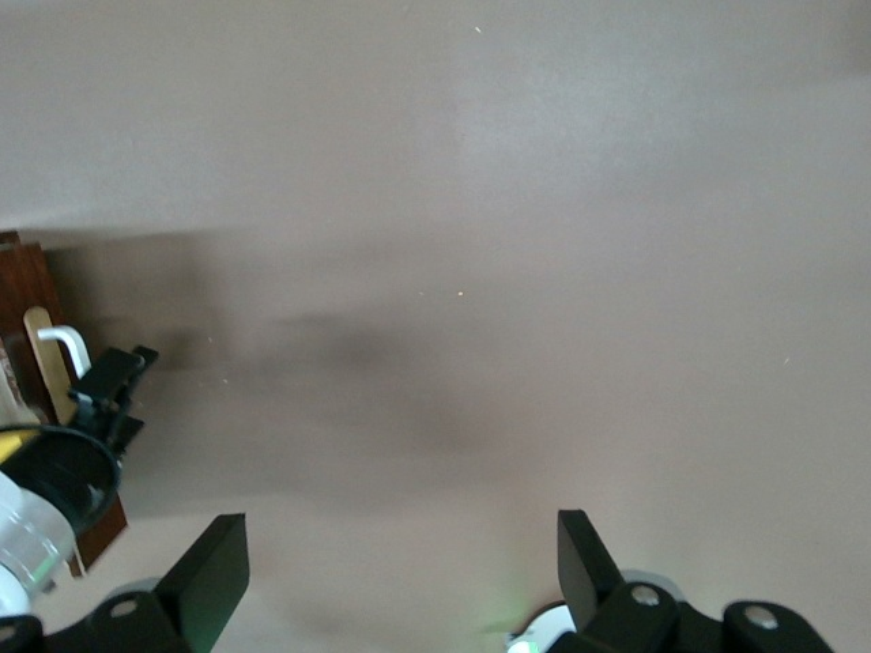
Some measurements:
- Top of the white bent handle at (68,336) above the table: 16.2 cm
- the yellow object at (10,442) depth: 43.1 cm
